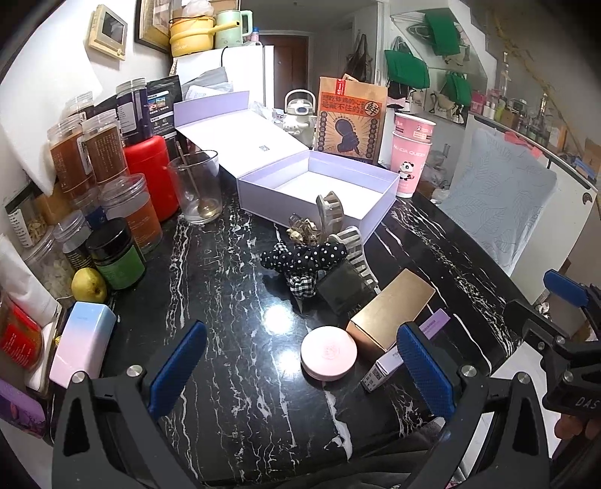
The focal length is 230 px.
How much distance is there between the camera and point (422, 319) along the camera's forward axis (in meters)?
0.234

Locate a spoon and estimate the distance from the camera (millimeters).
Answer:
(204, 209), 352 millimeters

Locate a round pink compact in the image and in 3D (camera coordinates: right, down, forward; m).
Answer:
(328, 353), at (0.025, 0.085, 0.186)

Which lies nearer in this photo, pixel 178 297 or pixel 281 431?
pixel 281 431

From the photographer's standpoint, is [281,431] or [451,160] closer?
[281,431]

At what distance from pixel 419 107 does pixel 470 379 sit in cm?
255.3

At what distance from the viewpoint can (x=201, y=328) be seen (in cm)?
10.3

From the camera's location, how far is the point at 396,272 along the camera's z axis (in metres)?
0.291

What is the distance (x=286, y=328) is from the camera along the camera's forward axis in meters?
0.229

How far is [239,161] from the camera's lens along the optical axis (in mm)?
392

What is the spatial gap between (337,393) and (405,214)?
348mm

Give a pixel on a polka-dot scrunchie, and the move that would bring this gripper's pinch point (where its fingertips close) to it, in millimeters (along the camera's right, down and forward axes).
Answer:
[300, 258], offset (1, -31, 112)

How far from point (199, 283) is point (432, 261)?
0.331 metres

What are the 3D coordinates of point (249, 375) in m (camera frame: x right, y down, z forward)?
(-0.046, 0.111, 0.189)

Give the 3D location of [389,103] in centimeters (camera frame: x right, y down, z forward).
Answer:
(80.0, -134.8, 162.8)

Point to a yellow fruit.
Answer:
[89,285]

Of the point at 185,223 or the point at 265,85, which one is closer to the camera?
the point at 185,223

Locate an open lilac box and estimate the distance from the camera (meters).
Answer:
[319, 188], 0.465 meters

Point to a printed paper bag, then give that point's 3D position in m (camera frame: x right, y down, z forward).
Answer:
(349, 120), at (0.111, -0.300, 0.448)

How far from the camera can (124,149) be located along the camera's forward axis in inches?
10.67

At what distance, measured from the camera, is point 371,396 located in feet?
0.568

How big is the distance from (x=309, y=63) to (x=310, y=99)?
3594 millimetres

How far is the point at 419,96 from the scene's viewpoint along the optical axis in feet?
5.367
